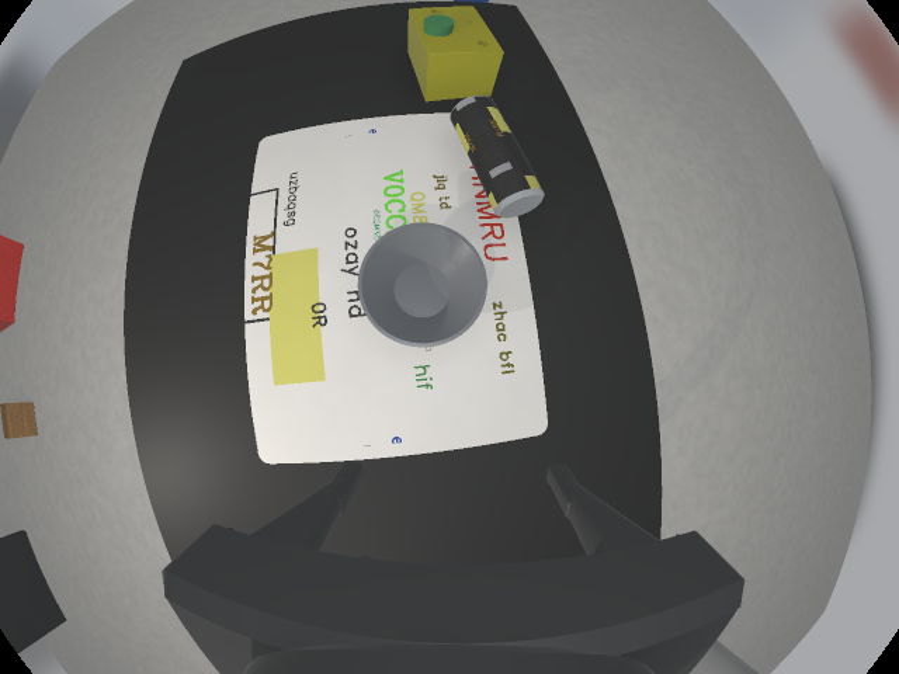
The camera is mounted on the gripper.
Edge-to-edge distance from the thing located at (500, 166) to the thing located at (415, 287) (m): 0.05
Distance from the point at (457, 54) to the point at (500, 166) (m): 0.15
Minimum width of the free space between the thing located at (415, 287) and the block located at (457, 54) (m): 0.19
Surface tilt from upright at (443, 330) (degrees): 42
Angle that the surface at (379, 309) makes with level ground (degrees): 49
